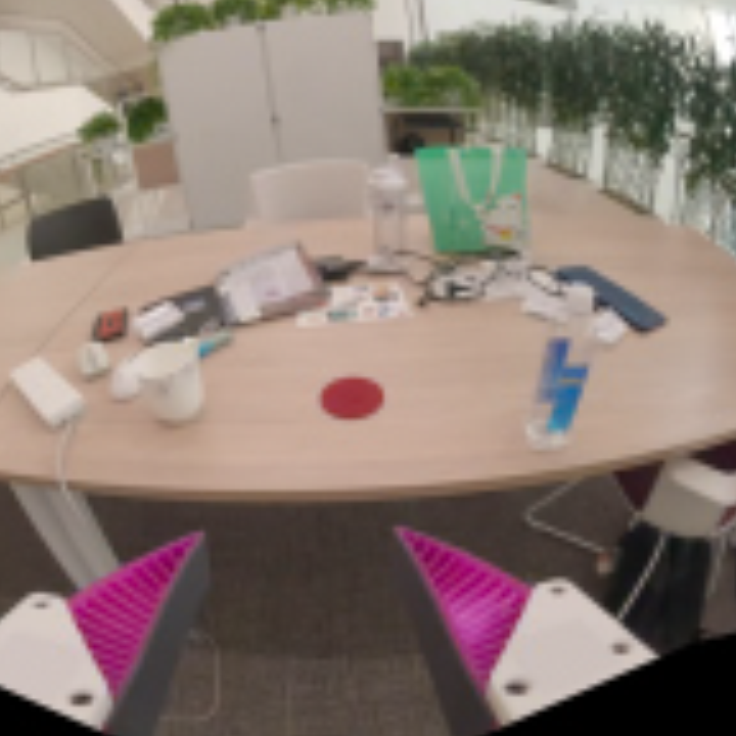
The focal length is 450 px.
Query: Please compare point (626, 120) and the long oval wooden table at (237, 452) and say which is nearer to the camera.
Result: The long oval wooden table at (237, 452)
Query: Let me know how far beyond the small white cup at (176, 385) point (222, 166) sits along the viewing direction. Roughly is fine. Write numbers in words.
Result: Ninety-four inches
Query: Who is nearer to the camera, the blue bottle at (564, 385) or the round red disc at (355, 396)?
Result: The blue bottle
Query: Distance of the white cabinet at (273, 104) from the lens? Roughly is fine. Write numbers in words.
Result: One hundred seven inches
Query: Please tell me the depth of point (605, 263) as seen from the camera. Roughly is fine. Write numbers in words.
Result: Forty-one inches
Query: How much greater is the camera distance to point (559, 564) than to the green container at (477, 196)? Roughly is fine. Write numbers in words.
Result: Fourteen inches
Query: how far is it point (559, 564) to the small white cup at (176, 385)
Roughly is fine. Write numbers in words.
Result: Fifty-four inches
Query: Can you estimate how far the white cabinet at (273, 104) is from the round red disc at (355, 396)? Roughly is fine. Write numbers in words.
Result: One hundred thirteen inches
